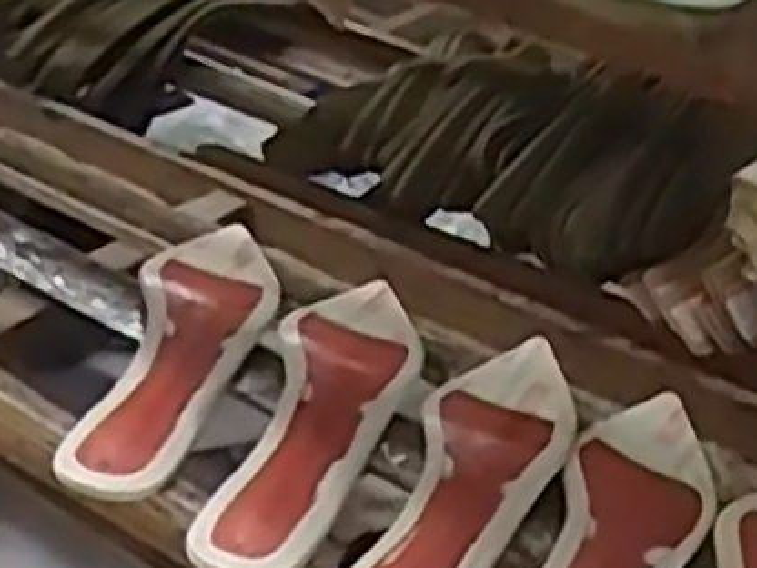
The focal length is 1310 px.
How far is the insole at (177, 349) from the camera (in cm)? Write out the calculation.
Edges: (246, 228), (81, 494)
True span ≈ 16.6 cm
Apparent span = √((246 - 81)² + (494 - 228)²) = 313 px
Depth = focal length × true span / apparent span = 1310 × 16.6 / 313 = 69.5 cm
